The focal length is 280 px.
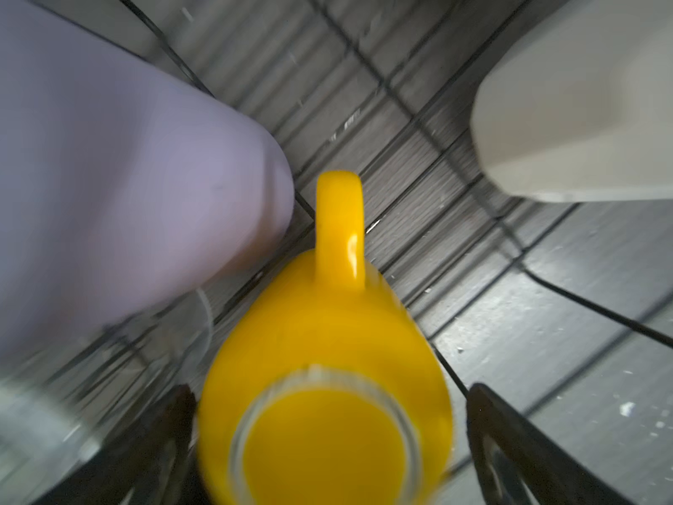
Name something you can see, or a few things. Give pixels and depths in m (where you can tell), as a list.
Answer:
- yellow mug [328,333]: 0.074 m
- lilac tumbler [65,197]

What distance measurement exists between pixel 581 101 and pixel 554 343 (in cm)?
17.5

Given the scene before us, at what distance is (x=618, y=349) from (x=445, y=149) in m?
0.186

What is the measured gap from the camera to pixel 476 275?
0.199 m

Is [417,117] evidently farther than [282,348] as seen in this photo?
Yes

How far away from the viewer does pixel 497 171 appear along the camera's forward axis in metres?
0.152

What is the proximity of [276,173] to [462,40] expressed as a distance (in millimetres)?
142

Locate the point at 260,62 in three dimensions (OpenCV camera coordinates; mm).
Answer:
(-48, -111, 170)

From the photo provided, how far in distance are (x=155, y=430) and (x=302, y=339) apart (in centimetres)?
4.3

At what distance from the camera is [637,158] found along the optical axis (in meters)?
0.091

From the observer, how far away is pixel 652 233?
19.7 cm

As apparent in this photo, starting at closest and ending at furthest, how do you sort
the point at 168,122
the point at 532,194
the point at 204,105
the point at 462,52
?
the point at 168,122
the point at 204,105
the point at 532,194
the point at 462,52

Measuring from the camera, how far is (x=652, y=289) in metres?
0.204

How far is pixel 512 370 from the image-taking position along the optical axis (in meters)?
0.214

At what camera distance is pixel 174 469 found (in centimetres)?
8.2

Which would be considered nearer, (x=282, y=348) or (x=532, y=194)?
(x=282, y=348)

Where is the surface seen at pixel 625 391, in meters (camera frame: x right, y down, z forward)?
(0.212, 0.096, 0.218)

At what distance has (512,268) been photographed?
0.199 meters
